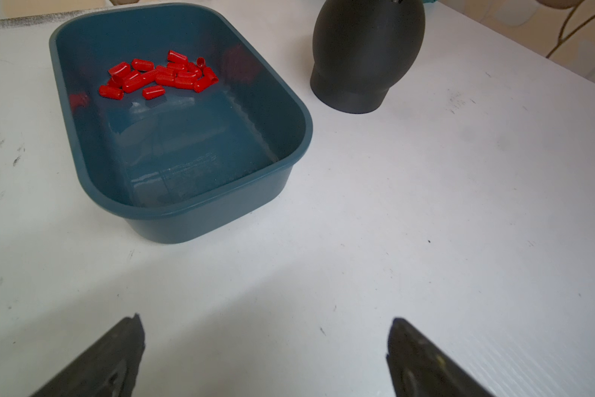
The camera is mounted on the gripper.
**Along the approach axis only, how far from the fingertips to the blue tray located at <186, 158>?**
16.9 centimeters

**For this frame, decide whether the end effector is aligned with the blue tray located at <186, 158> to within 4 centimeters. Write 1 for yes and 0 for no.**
0

